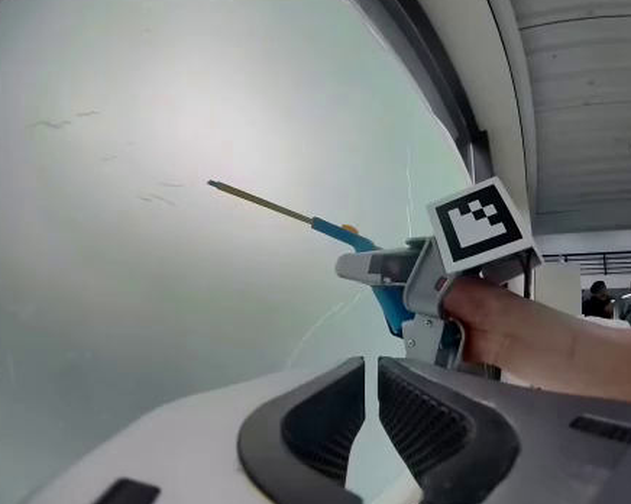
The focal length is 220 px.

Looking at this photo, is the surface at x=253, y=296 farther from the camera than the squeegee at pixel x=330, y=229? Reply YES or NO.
NO
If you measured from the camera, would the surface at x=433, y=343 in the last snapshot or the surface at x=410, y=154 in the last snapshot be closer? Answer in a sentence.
The nearer one is the surface at x=433, y=343 in the last snapshot.
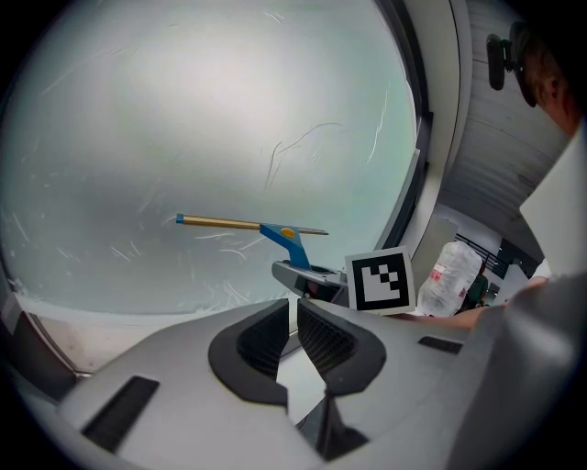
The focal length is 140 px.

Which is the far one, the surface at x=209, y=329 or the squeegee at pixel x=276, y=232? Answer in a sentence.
The squeegee at pixel x=276, y=232 lies farther out.
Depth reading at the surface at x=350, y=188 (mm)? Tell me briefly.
400 mm from the camera.
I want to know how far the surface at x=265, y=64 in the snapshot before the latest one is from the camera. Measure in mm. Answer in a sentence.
That's 255 mm.
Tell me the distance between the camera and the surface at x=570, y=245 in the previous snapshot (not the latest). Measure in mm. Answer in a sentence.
Its depth is about 2053 mm.
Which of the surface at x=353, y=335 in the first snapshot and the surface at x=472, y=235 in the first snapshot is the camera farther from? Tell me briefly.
Farther: the surface at x=353, y=335 in the first snapshot
